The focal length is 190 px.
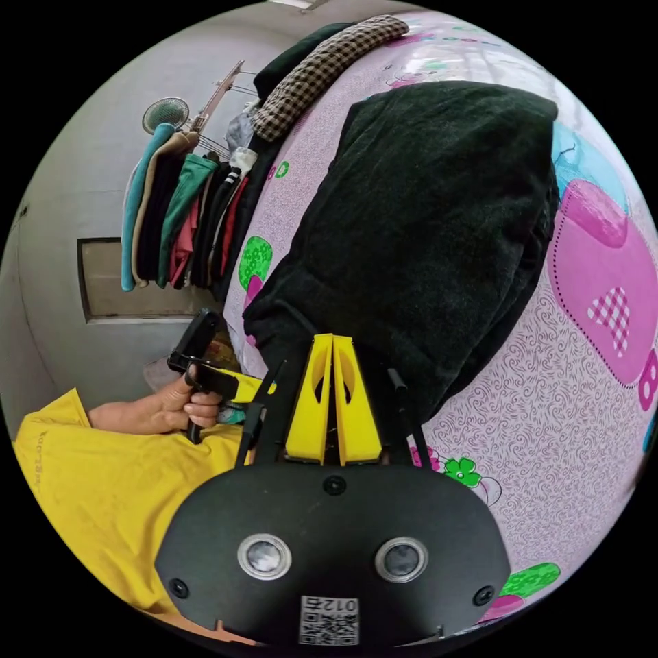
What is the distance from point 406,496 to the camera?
0.129 ft

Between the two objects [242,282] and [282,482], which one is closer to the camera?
[282,482]

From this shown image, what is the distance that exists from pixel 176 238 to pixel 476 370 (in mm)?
662

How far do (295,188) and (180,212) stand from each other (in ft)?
1.088

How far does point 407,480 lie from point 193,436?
0.305 metres

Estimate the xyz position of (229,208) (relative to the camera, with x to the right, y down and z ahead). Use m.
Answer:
(-0.290, -0.361, 0.436)

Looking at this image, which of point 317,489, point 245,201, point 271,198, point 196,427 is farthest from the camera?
point 245,201

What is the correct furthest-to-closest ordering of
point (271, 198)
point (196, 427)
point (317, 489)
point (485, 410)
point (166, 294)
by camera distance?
point (166, 294)
point (271, 198)
point (196, 427)
point (485, 410)
point (317, 489)

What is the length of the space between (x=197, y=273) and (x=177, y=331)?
78.73 inches

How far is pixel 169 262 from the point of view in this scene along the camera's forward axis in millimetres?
419

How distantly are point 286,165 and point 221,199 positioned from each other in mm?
235

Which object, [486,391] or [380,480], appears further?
[486,391]

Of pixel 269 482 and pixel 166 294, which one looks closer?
pixel 269 482

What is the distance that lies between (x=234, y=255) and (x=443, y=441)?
0.598m

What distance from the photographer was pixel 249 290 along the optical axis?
0.402 meters

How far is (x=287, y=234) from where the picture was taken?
0.962 ft

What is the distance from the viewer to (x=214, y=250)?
48.2 centimetres

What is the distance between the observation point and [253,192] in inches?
16.09

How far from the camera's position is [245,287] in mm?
416

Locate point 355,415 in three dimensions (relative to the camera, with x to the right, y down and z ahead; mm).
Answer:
(9, 32, 71)

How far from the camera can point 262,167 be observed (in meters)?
0.383

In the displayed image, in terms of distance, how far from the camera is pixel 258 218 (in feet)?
1.181

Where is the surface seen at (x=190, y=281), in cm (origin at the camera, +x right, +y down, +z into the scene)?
(-44.1, -16.5, 49.4)
